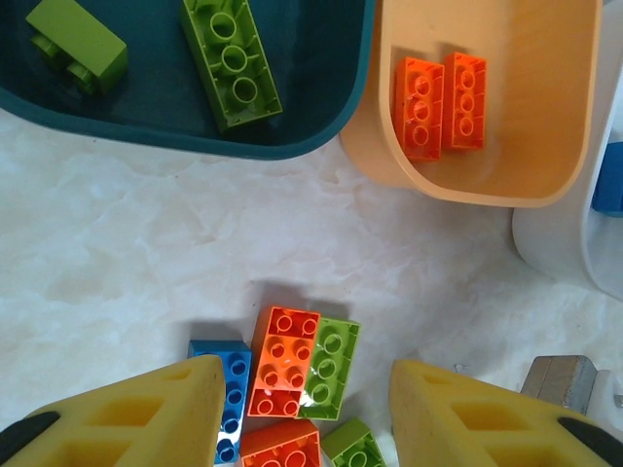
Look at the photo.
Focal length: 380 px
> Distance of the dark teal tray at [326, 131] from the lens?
Close to 169 mm.
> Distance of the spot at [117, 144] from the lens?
Close to 195 mm.
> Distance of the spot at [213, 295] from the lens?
Close to 220 mm.
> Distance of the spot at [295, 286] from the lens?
Close to 240 mm.
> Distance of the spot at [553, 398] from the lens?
Close to 167 mm.
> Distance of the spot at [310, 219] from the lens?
Close to 241 mm.
